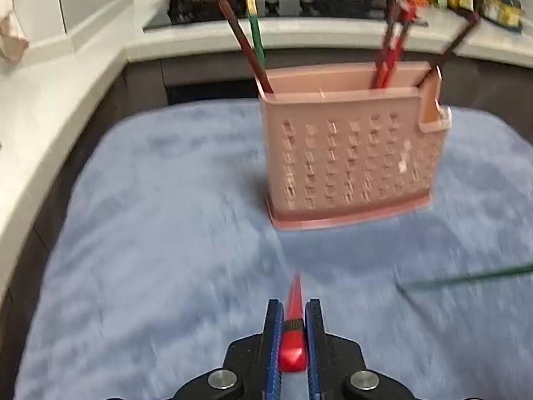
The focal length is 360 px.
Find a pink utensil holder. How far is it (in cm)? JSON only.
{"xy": [352, 153], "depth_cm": 31.9}
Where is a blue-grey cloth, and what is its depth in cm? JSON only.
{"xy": [167, 262], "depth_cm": 33.5}
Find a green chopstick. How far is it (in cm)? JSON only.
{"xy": [258, 45], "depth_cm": 29.7}
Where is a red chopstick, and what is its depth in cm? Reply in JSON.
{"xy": [222, 0], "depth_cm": 26.4}
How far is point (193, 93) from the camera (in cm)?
82.6
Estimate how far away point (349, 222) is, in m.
0.376
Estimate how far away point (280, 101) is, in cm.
27.7
